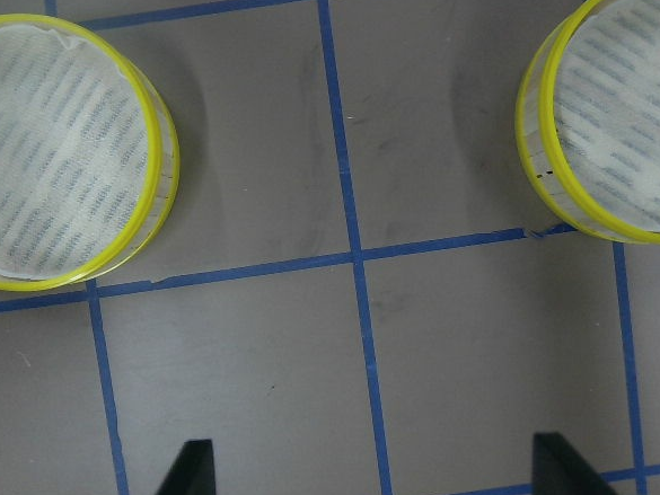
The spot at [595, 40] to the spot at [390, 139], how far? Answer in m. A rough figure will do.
about 0.19 m
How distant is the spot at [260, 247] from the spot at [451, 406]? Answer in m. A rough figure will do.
about 0.23 m
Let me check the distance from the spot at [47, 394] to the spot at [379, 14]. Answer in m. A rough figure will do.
about 0.46 m
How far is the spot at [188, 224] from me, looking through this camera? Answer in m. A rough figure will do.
about 0.47 m
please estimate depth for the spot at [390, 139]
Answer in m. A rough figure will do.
about 0.47 m
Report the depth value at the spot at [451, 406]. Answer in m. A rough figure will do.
about 0.48 m
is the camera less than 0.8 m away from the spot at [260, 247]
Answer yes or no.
yes
